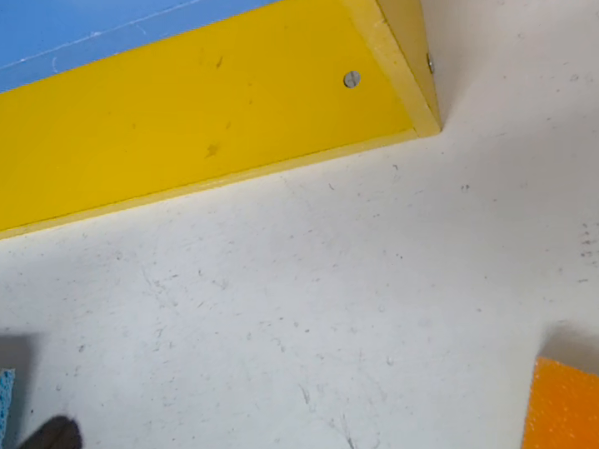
(1) Given the surface at (112, 364) and the surface at (516, 172), return the one farther from the camera. Reply in plain English.
Solution: The surface at (112, 364), by depth.
(2) Identify the one closer to the camera: the surface at (565, 137) or the surface at (76, 201). Reply in plain English.
Solution: That's the surface at (565, 137).
(3) Along the viewing direction, how far away is the surface at (258, 266)? Reply in plain English.
Solution: Close to 0.31 m.
(4) how far away is the surface at (516, 172) from the surface at (596, 200)
Reply in plain English.
Solution: Looks like 0.04 m.
(5) Ranking the surface at (596, 200) and the surface at (314, 47) by distance from the camera, which comes out farther? Reply in plain English.
Solution: That would be the surface at (314, 47).
